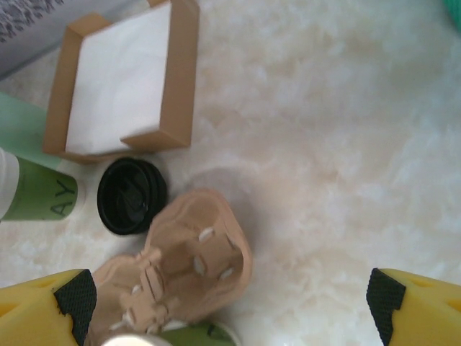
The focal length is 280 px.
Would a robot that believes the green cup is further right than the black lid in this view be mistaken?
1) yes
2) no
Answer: 1
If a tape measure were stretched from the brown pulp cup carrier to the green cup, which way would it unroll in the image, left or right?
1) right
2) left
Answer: 2
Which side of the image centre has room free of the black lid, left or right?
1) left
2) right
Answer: 2
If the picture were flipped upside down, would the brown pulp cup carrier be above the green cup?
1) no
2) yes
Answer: 2
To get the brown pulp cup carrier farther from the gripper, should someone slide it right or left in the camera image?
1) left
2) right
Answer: 1
